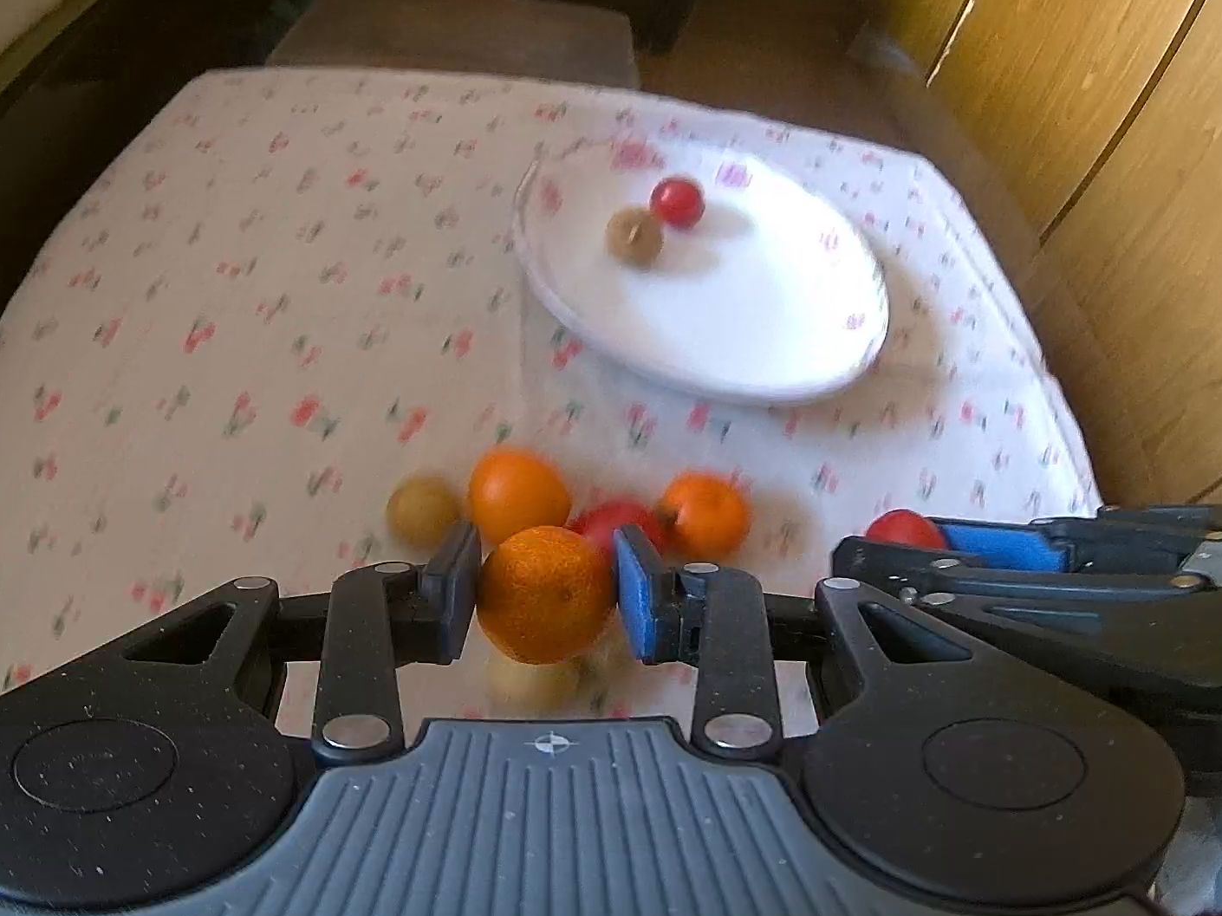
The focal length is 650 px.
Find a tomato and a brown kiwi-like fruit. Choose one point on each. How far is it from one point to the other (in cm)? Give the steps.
Tomato: pixel (675, 197), depth ≈ 31.9 cm
Brown kiwi-like fruit: pixel (632, 232), depth ≈ 29.5 cm
Offset across the image ≈ 3.6 cm
Depth offset = 31.9 - 29.5 = 2.4 cm
Distance = √(offset across the image² + depth offset²) = √(3.6² + 2.4²) = 4.3 cm
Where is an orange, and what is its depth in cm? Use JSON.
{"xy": [545, 592], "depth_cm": 13.4}
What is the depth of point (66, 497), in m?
0.196
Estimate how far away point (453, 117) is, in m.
0.383
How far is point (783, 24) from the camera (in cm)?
120.5
